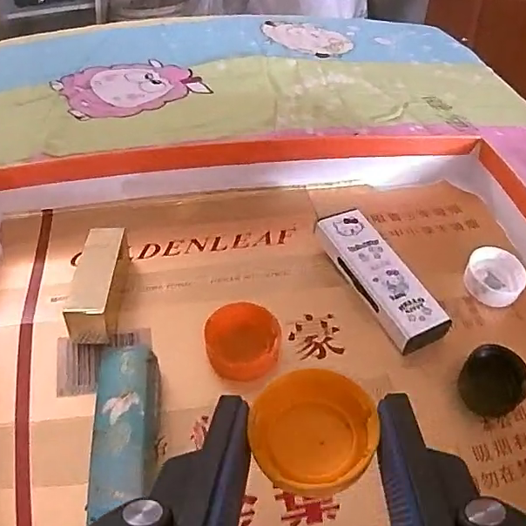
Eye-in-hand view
<question>In a depth visualization where nearer surfaces are drawn brighter, which would appear brighter, the shallow orange lid or the black cap at (x=493, y=381)?</question>
<answer>the shallow orange lid</answer>
<question>In top-left-origin pixel coordinates, would checking whether the y of the teal tube is below the y of the white cap at (x=493, y=275) numerically return true?</question>
<answer>no</answer>
<question>From the camera's view, which side of the shallow orange lid should you push, left or right, to slide it toward the white cap at (x=493, y=275)?</question>
<answer>left</answer>
<question>To crop this photo so the shallow orange lid is cut out but the black cap at (x=493, y=381) stays in, which side should be trimmed: right or left?</question>
<answer>left</answer>
<question>Which one, the small orange cap at (x=240, y=339) or the teal tube, is not the leftmost of the two?</question>
<answer>the small orange cap</answer>
<question>Which has less clearance from the photo's top edge, the small orange cap at (x=240, y=339) or the teal tube?</question>
<answer>the small orange cap</answer>
